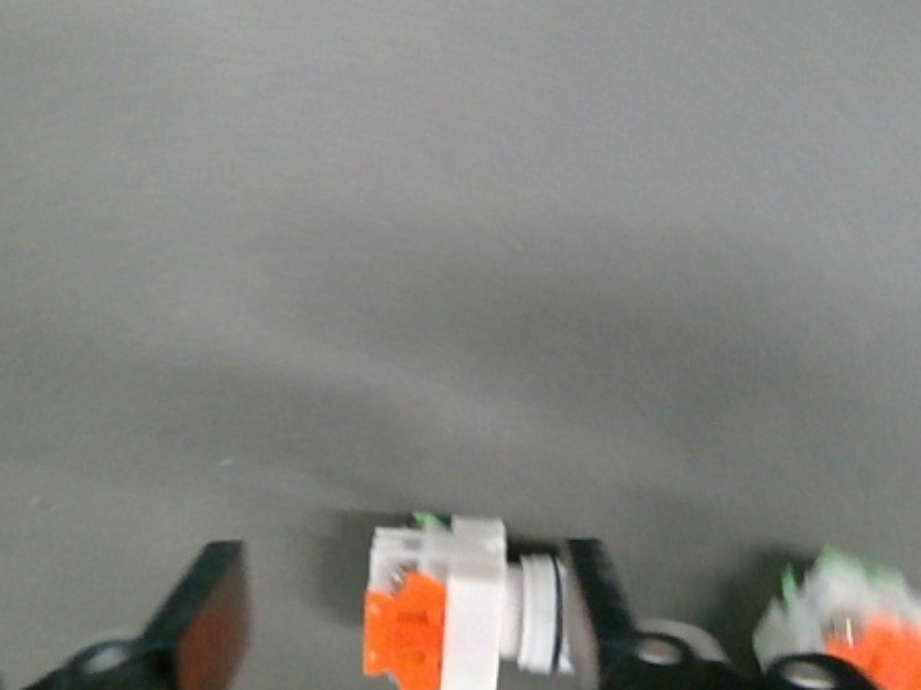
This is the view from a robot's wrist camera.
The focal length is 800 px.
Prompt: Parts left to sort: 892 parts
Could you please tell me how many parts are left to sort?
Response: There are 892 parts left to sort.

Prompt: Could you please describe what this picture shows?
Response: Two white and orange parts with bits of green lie on a plain surface near the black jaws of a gripper.

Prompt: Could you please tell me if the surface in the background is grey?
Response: Yes, it is grey.

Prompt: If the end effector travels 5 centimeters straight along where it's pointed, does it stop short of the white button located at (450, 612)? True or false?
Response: False

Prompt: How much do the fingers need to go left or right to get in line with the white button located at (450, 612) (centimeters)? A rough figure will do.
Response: right 1

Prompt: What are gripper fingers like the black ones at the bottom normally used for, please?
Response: Grasping and holding objects.

